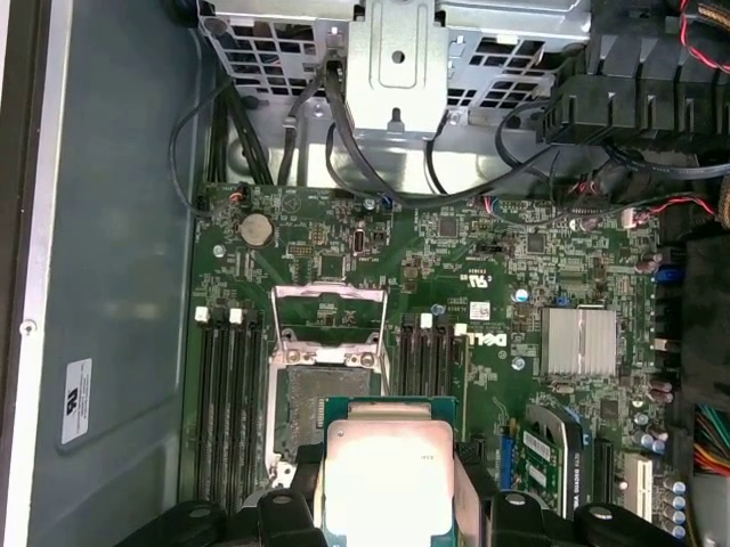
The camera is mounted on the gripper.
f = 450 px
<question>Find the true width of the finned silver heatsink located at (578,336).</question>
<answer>Around 5cm</answer>
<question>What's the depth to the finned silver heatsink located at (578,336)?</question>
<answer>Around 28cm</answer>
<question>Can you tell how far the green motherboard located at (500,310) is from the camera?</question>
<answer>Around 29cm</answer>
